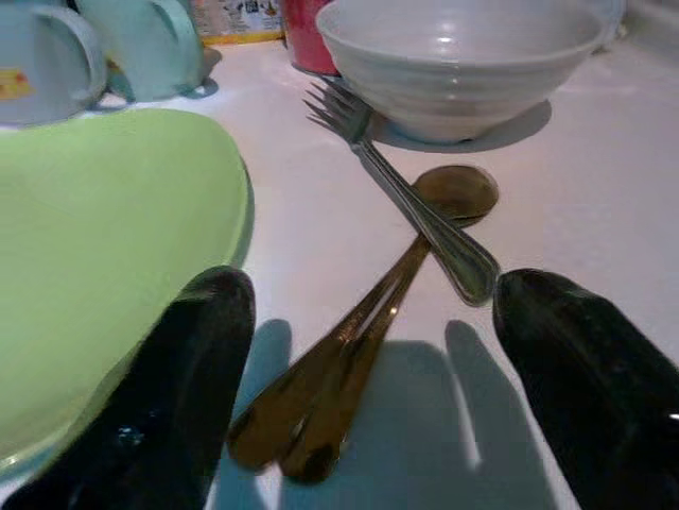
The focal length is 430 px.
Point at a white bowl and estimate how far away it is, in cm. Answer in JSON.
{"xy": [447, 50], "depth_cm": 28.2}
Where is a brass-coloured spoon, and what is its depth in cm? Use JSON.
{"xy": [463, 191], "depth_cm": 21.5}
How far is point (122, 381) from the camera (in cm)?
6.3
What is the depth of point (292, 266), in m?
0.18
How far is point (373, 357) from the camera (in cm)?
15.0
